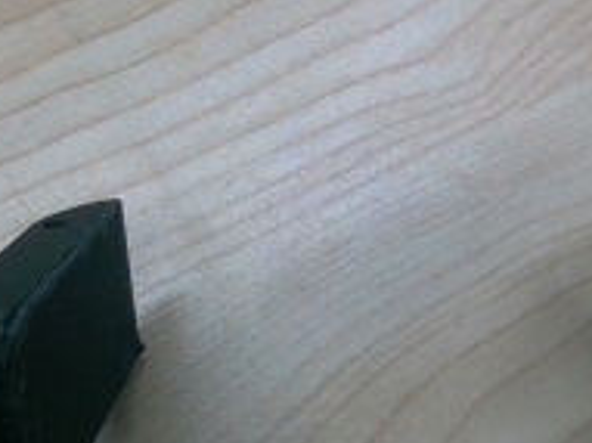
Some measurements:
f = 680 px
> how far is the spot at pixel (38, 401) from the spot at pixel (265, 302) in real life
approx. 0.043 m
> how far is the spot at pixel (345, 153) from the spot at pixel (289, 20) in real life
approx. 0.033 m
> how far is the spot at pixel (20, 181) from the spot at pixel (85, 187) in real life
approx. 0.011 m
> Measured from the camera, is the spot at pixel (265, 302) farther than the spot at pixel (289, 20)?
nope
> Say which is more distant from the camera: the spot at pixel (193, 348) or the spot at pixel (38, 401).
the spot at pixel (193, 348)
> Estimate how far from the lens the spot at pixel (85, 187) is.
approx. 0.119 m
